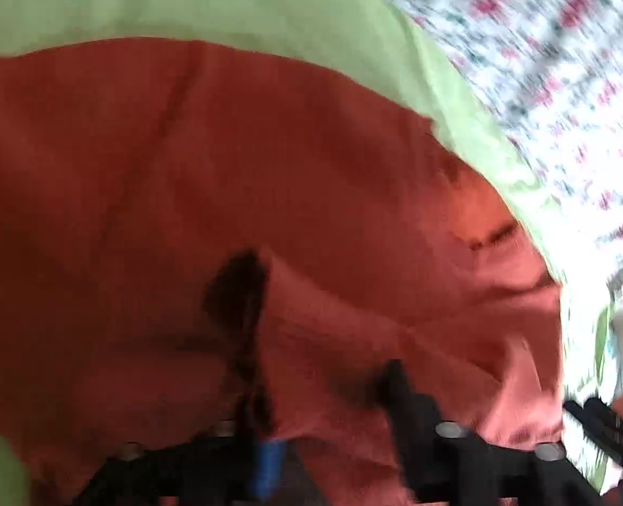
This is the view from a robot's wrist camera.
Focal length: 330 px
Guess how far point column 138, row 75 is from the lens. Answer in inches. About 4.8 in from the camera.
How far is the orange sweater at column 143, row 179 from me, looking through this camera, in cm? That's 11.6 cm.
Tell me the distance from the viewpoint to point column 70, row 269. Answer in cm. 8.9 cm or so.
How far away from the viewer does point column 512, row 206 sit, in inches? Roughly 13.6 in from the viewpoint.
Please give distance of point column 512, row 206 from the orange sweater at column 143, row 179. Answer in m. My estimate is 0.383 m.
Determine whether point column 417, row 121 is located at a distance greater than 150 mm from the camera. Yep
